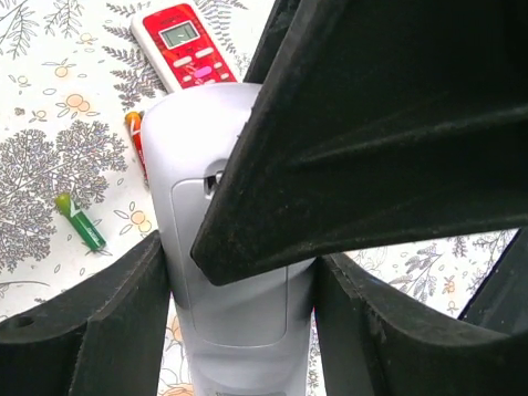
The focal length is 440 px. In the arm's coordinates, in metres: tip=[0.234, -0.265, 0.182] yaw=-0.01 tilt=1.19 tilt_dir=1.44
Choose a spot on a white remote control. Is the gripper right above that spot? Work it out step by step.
White remote control: pixel (247, 326)
Going straight down, the gripper lands at: (243, 244)
Error right in the image ~ -0.003 m
Error up in the image ~ -0.027 m
Image right, in the arm's axes = (cos(yaw), sin(yaw)) = (cos(-0.01), sin(-0.01)) = (1.000, -0.010)
Image up, in the arm's axes = (-sin(yaw), cos(yaw)) = (0.010, 1.000)
Move = error right * image right + error up * image up = -0.003 * (1.000, -0.010) + (-0.027) * (0.010, 1.000) = (-0.003, -0.027) m
Goal = tip + move = (0.234, -0.265) + (-0.003, -0.027) = (0.231, -0.292) m
Distance to move = sqrt((-0.003)**2 + (-0.027)**2) = 0.027 m
Lined up (within 0.02 m)? 0.027 >= 0.02, so no
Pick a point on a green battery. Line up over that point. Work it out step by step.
Green battery: pixel (68, 207)
Going straight down, the gripper lands at: (243, 244)
Error right in the image ~ -0.074 m
Error up in the image ~ 0.045 m
Image right, in the arm's axes = (cos(yaw), sin(yaw)) = (cos(-0.01), sin(-0.01)) = (1.000, -0.010)
Image up, in the arm's axes = (-sin(yaw), cos(yaw)) = (0.010, 1.000)
Move = error right * image right + error up * image up = -0.074 * (1.000, -0.010) + 0.045 * (0.010, 1.000) = (-0.074, 0.046) m
Goal = tip + move = (0.234, -0.265) + (-0.074, 0.046) = (0.160, -0.219) m
Distance to move = sqrt((-0.074)**2 + 0.046**2) = 0.087 m
Lined up already (within 0.02 m)? 0.087 >= 0.02, so no
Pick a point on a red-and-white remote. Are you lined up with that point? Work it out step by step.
Red-and-white remote: pixel (178, 41)
Going straight down, the gripper lands at: (243, 244)
Error right in the image ~ -0.012 m
Error up in the image ~ 0.175 m
Image right, in the arm's axes = (cos(yaw), sin(yaw)) = (cos(-0.01), sin(-0.01)) = (1.000, -0.010)
Image up, in the arm's axes = (-sin(yaw), cos(yaw)) = (0.010, 1.000)
Move = error right * image right + error up * image up = -0.012 * (1.000, -0.010) + 0.175 * (0.010, 1.000) = (-0.010, 0.175) m
Goal = tip + move = (0.234, -0.265) + (-0.010, 0.175) = (0.224, -0.090) m
Distance to move = sqrt((-0.010)**2 + 0.175**2) = 0.175 m
Lined up (within 0.02 m)? 0.175 >= 0.02, so no
